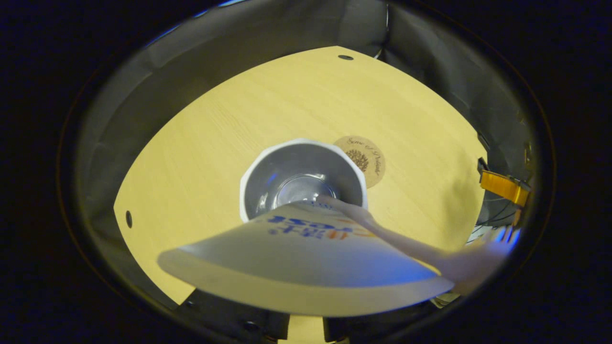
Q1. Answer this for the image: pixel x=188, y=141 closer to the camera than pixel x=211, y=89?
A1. Yes

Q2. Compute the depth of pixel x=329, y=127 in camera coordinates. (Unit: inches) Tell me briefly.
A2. The depth is 11.1 inches.

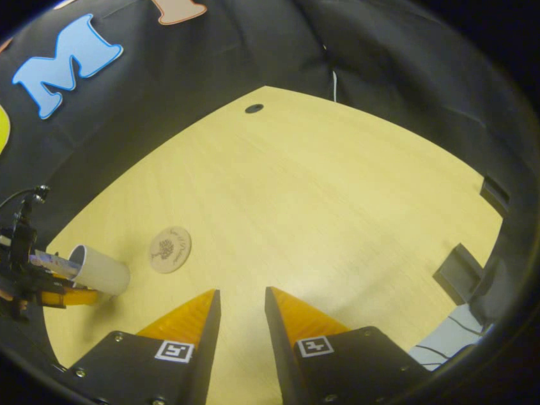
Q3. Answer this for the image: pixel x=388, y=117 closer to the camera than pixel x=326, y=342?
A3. No

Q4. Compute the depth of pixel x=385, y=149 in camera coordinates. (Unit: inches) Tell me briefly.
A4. The depth is 12.9 inches.

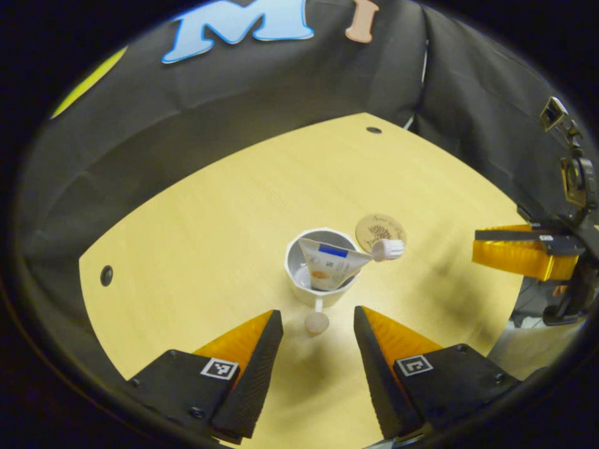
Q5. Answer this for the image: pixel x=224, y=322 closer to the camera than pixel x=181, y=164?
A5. Yes

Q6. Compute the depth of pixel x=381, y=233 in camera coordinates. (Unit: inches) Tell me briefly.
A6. The depth is 14.3 inches.

